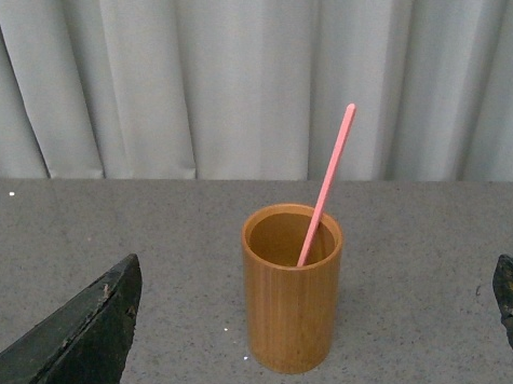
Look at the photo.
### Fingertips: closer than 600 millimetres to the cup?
Yes.

